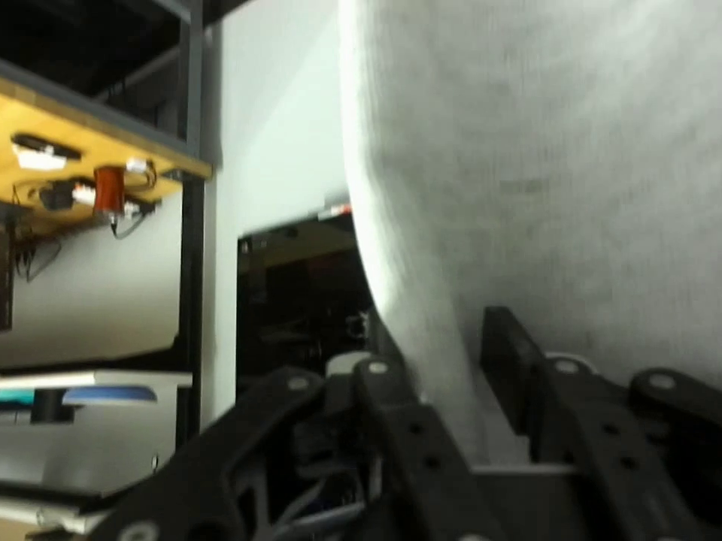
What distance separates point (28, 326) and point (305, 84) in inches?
57.03

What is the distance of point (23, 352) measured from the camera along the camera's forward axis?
2.085 m

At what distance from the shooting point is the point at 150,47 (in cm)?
204.3

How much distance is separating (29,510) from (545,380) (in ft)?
4.982

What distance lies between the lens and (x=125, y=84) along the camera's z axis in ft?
6.946

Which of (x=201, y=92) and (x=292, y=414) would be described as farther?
(x=201, y=92)

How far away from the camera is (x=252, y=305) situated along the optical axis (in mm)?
1561

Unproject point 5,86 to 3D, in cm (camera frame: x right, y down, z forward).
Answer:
(-88.5, -45.8, 133.5)

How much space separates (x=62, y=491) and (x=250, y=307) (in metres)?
0.656

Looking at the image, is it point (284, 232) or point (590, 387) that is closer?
point (590, 387)

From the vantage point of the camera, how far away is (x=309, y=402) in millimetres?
115

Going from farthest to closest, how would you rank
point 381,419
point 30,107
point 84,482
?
1. point 84,482
2. point 30,107
3. point 381,419

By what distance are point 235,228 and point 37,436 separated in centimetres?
112.6

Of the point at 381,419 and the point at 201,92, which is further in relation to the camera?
the point at 201,92

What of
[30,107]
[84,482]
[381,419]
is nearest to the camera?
[381,419]

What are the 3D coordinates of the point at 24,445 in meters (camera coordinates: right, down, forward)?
(-1.263, 0.660, 2.013)

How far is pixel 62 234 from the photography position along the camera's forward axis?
206.9cm

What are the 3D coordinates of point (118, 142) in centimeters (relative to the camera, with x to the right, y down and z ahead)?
(-69.5, -36.7, 154.9)

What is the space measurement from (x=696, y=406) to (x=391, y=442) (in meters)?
0.064

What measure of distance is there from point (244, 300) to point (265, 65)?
773mm

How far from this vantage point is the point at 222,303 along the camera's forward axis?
167.1 cm

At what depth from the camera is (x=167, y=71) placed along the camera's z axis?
1.972 meters

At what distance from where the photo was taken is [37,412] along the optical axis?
1523 millimetres
